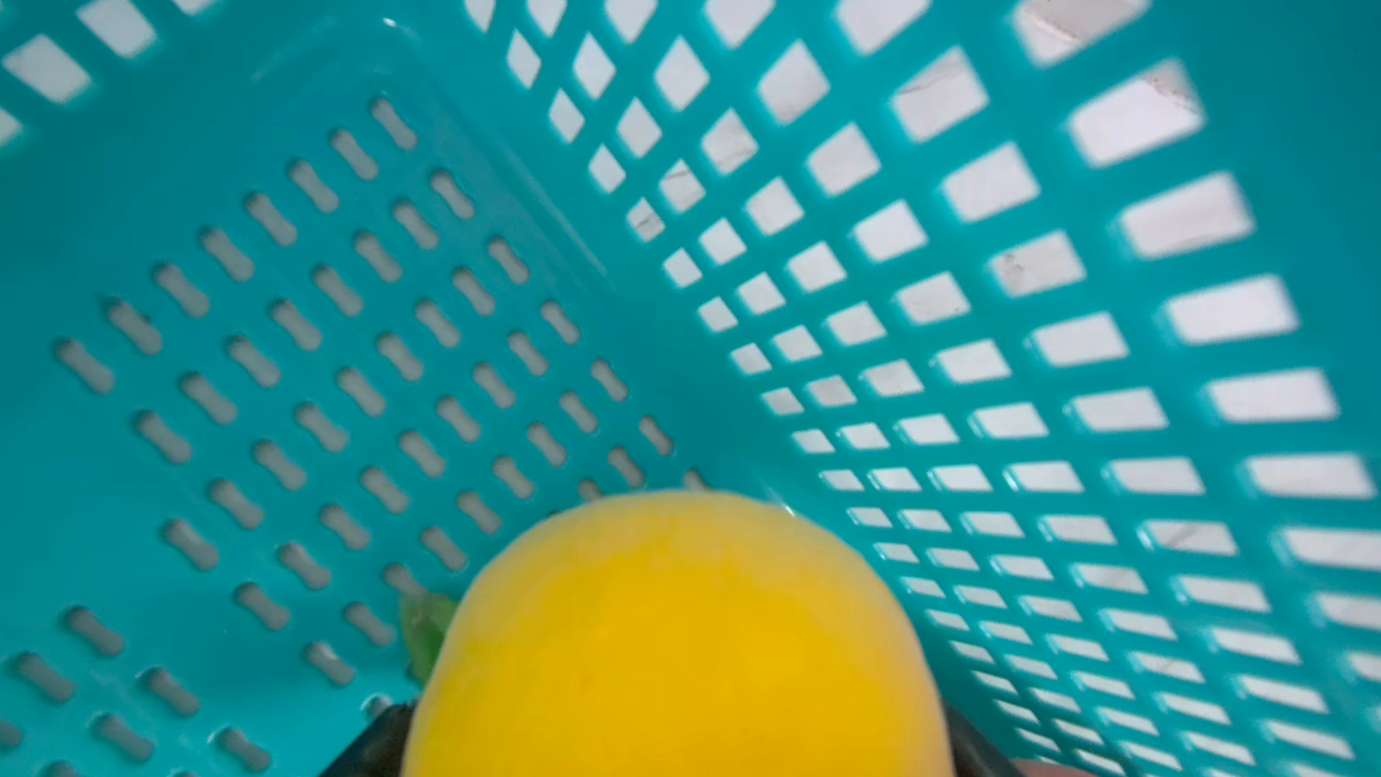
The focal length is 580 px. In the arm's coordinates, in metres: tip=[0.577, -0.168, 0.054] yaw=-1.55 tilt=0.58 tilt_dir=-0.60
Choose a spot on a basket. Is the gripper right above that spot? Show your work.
Basket: pixel (349, 220)
Where the gripper would land: (606, 649)
Error right in the picture ≈ -0.047 m
Error up in the picture ≈ 0.081 m
Picture right, in the arm's axes = (cos(yaw), sin(yaw)) = (cos(-1.55), sin(-1.55)) = (0.021, -1.000)
Picture up, in the arm's axes = (-sin(yaw), cos(yaw)) = (1.000, 0.021)
Move = error right * picture right + error up * picture up = -0.047 * (0.021, -1.000) + 0.081 * (1.000, 0.021) = (0.080, 0.049) m
Goal = tip + move = (0.577, -0.168) + (0.080, 0.049) = (0.657, -0.119) m
Distance to move = sqrt(0.080^2 + 0.049^2) = 0.094 m
Lined up (within 0.02 m)? 0.094 >= 0.02, so no
